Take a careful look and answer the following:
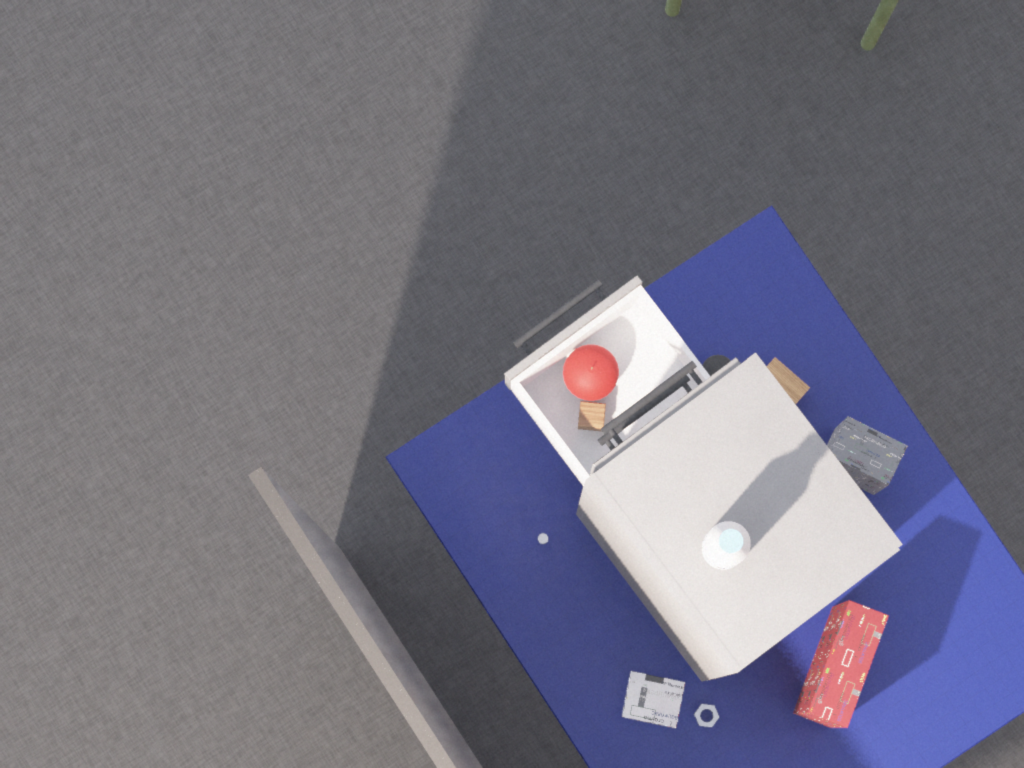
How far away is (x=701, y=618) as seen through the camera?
3.326 meters

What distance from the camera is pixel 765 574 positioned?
3334 millimetres

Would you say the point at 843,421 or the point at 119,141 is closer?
the point at 843,421

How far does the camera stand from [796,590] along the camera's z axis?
3332 mm

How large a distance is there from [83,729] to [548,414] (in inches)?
56.84

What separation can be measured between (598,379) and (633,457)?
356mm

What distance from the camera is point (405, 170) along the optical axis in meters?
4.907

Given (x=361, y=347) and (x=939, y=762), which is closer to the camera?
(x=939, y=762)

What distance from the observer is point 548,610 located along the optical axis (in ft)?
12.700

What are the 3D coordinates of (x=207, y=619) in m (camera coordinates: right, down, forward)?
(-0.566, 0.438, 4.794)

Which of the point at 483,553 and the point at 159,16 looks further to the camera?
the point at 159,16

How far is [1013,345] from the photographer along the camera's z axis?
4.860 metres

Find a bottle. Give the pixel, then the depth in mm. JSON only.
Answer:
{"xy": [726, 545], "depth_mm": 3218}

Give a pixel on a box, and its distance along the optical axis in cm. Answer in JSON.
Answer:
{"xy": [840, 664], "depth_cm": 365.8}

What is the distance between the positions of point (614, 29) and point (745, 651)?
192.1 centimetres

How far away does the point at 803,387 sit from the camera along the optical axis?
12.675 ft

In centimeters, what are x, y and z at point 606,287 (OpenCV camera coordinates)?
(17.9, -18.3, 487.6)

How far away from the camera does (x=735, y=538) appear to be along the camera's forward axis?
3219 millimetres

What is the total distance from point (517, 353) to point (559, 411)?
3.626 ft
